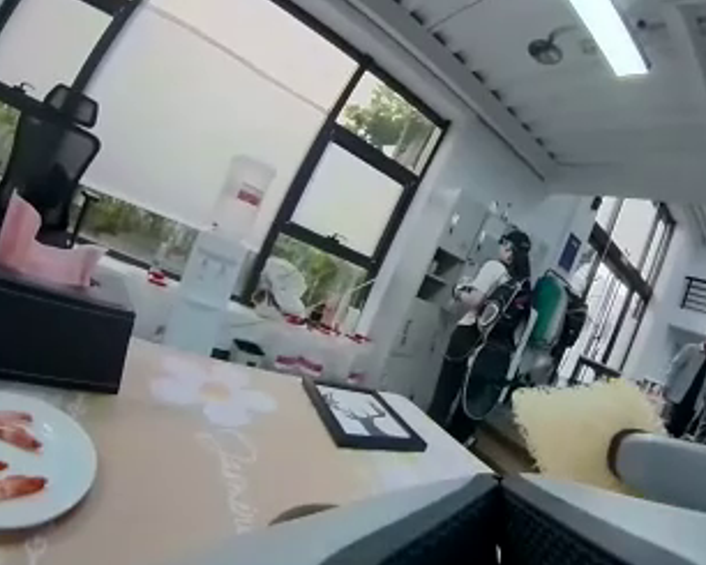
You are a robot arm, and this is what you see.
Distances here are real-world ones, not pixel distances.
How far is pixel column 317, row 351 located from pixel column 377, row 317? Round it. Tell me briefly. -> roughly 0.6 m
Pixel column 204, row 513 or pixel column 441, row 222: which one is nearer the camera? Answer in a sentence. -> It looks like pixel column 204, row 513 is nearer.
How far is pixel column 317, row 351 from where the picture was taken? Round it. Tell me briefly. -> Roughly 2.7 m from the viewpoint.
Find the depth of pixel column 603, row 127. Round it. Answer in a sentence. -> Its depth is about 2.4 m.
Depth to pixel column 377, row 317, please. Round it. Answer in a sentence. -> It's roughly 3.0 m from the lens.
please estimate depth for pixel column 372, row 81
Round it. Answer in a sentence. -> I'd estimate 3.0 m.
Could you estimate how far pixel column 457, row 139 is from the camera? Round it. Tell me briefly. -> Roughly 3.1 m.
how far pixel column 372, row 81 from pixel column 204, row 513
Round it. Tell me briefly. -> Best guess: 3.4 m.
